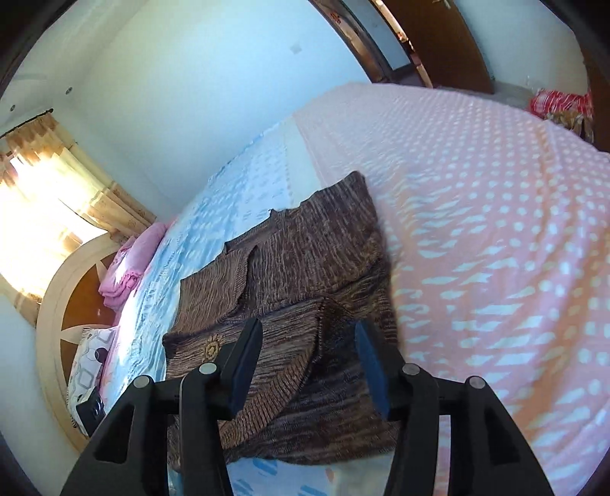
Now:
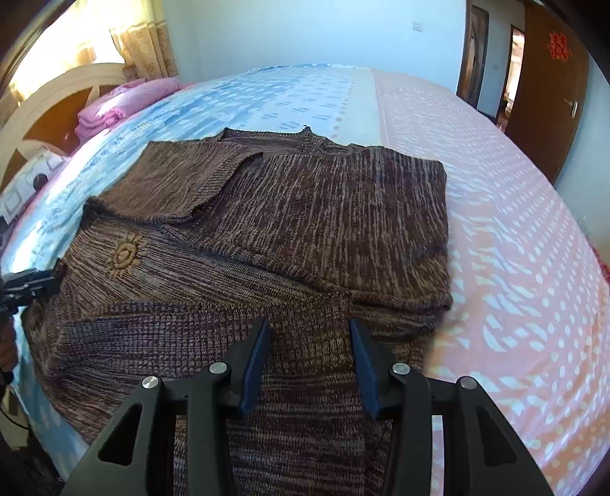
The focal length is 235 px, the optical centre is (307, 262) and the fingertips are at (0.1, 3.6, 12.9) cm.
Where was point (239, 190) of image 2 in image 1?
[256, 275]
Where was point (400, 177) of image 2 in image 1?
[334, 204]
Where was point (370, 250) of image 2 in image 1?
[335, 259]
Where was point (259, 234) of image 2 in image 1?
[278, 290]
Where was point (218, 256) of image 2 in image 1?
[264, 315]
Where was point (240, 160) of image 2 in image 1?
[246, 258]
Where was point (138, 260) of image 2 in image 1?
[222, 346]
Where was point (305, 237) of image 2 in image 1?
[301, 276]
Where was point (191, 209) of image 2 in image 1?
[236, 301]
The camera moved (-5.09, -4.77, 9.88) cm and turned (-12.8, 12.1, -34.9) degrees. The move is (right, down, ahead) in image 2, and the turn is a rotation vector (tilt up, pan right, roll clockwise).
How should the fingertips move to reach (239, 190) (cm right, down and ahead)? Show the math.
Same point in image 1: (256, 275)
Lens distortion: too large to triangulate
Depth: about 21.2 cm
Right of the camera: about -6.5 cm
Down from the camera: about -7.0 cm
Offset = (right, down, depth) - fingertips = (-6.5, -7.0, 21.2) - (0.1, 3.6, 12.9) = (-6.6, -10.6, 8.3) cm
Would closing now pinch that exact spot? no
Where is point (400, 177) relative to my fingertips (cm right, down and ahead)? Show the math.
Same point in image 1: (334, 204)
Lens distortion: too large to triangulate
Depth: about 19.5 cm
Right of the camera: about 8.5 cm
Down from the camera: about -7.9 cm
Offset = (right, down, depth) - fingertips = (8.5, -7.9, 19.5) - (0.1, 3.6, 12.9) = (8.4, -11.5, 6.6) cm
Would closing now pinch that exact spot? no
